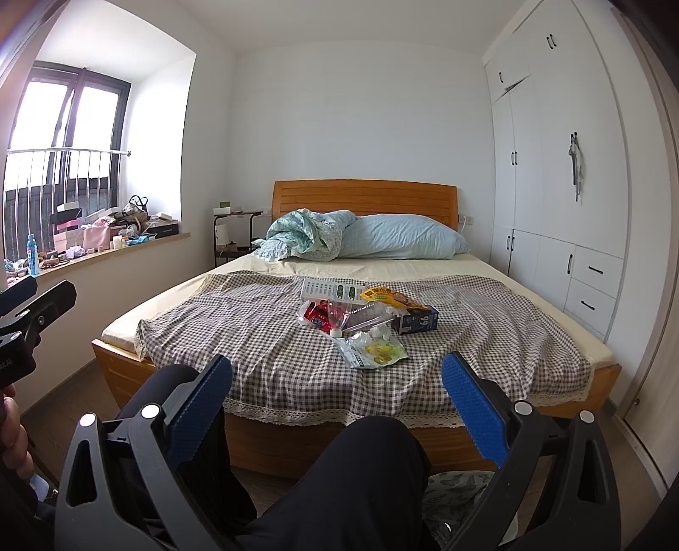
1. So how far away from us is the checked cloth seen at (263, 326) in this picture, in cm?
Estimated at 69.9 cm.
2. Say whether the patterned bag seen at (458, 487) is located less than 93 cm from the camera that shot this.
Yes.
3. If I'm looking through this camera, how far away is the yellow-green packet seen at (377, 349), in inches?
Roughly 24.0 in.
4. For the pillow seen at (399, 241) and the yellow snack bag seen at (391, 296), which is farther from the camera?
Farther: the pillow
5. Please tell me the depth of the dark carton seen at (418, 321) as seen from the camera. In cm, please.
The dark carton seen at (418, 321) sits about 72.2 cm away.
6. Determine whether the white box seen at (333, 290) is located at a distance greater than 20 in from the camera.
Yes.
